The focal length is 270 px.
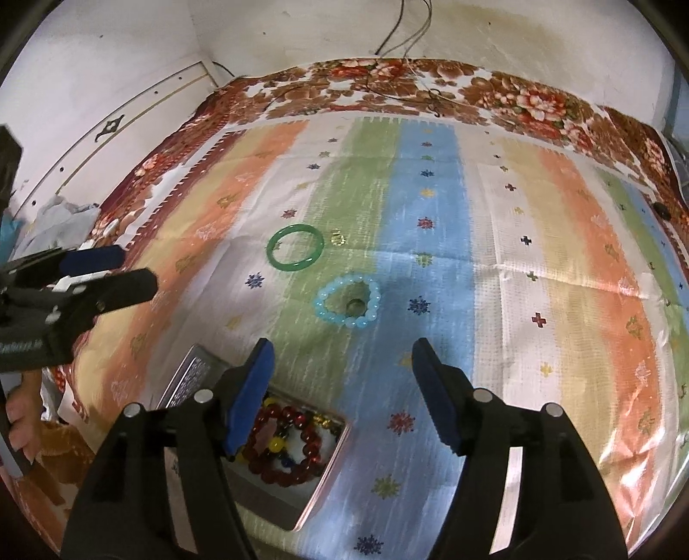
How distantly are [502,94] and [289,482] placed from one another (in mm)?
983

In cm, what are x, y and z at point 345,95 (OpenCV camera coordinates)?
(0.4, -54.5, 65.3)

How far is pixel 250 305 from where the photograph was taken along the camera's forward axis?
28.7cm

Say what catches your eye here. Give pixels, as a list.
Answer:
- small gold ring (338, 238)
- metal tin (275, 504)
- green bangle (295, 249)
- light blue bead bracelet (348, 302)

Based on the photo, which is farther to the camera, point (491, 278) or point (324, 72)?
point (324, 72)

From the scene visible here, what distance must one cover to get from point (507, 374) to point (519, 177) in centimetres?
35.2

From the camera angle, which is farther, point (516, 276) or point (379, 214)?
point (379, 214)

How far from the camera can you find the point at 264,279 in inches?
12.02

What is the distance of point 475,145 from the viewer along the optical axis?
435 millimetres

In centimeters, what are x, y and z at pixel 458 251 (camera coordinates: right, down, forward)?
(13.5, -3.2, 29.2)

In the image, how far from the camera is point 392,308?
0.264 metres

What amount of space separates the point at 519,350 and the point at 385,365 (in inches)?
5.41

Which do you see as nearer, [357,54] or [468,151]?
[468,151]

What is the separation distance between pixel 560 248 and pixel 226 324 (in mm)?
441

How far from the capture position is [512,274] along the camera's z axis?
10.42 inches

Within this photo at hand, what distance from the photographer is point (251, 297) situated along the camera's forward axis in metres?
0.292

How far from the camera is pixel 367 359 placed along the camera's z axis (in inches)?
9.36

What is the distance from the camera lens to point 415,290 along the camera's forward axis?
0.893ft
